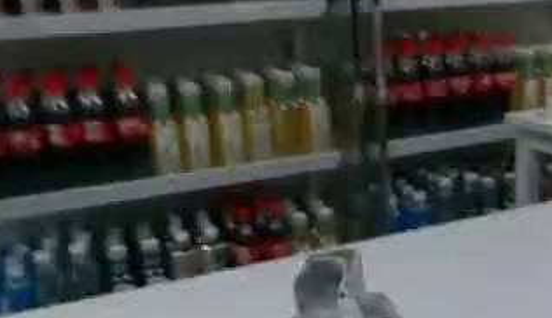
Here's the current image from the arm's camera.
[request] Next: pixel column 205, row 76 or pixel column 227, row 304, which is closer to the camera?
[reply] Pixel column 227, row 304 is nearer the lens.
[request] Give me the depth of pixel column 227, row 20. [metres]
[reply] The depth is 1.31 m.
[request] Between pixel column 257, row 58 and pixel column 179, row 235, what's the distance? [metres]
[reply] Estimated: 0.60 m.
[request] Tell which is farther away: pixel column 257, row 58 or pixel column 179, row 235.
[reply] Pixel column 257, row 58 is more distant.
